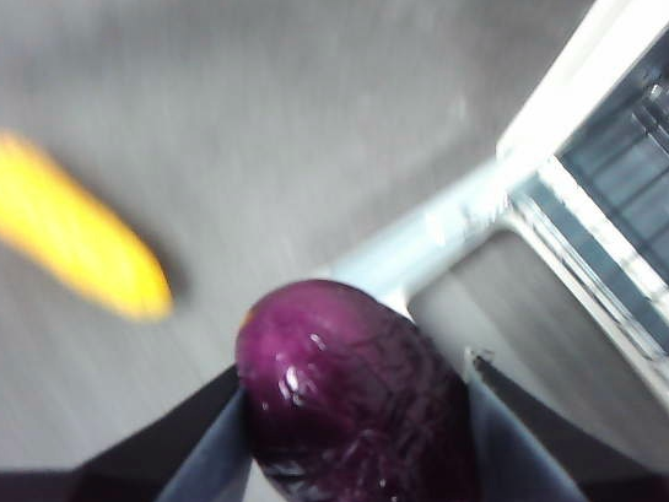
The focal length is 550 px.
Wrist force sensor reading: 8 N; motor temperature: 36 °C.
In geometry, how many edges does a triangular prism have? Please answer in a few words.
Nine edges
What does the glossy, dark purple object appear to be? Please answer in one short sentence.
The glossy, dark purple object appears to be an eggplant.
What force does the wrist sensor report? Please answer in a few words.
8 N
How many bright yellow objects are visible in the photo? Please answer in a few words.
One yellow object
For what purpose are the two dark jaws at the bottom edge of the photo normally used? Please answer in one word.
Gripping
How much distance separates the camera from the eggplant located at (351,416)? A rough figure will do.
around 98 millimeters
